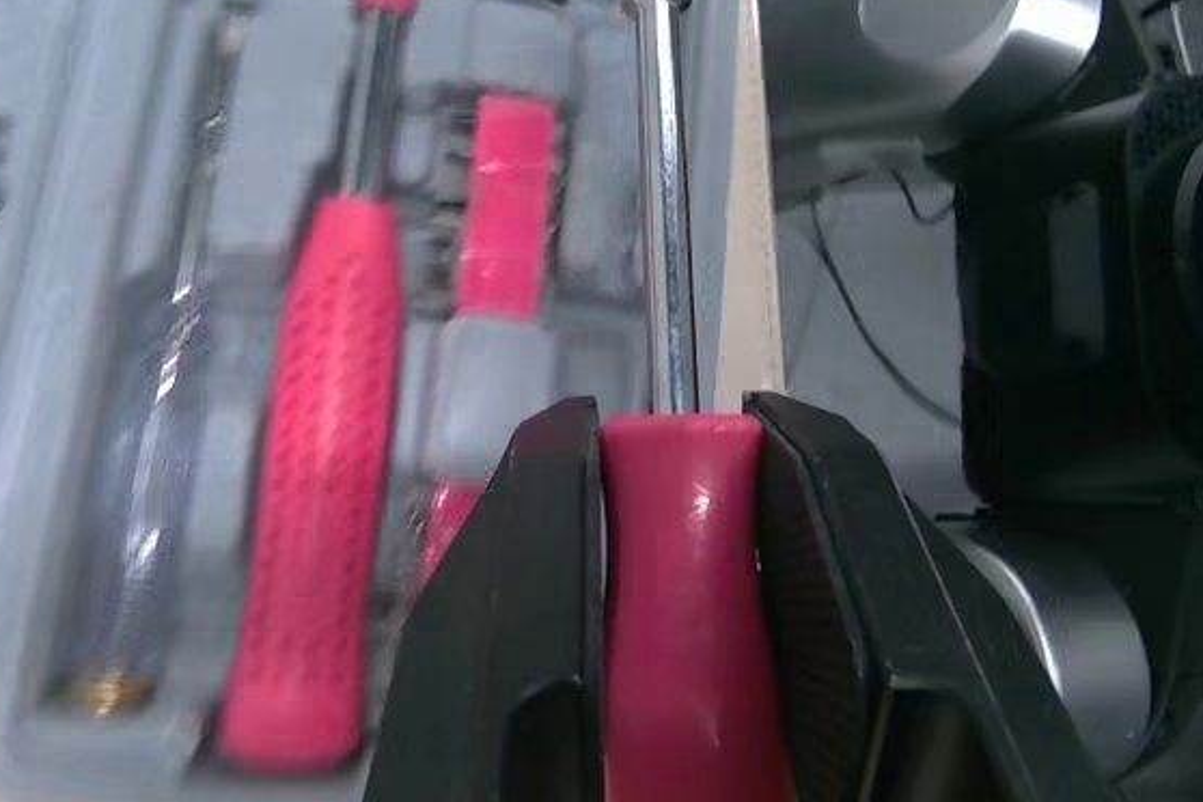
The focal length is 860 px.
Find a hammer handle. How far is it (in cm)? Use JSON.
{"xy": [294, 699], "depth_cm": 14.1}
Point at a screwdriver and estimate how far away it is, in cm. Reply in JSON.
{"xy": [126, 619], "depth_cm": 13.9}
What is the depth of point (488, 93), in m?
0.169
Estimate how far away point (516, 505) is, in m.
0.075
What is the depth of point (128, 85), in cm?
15.2
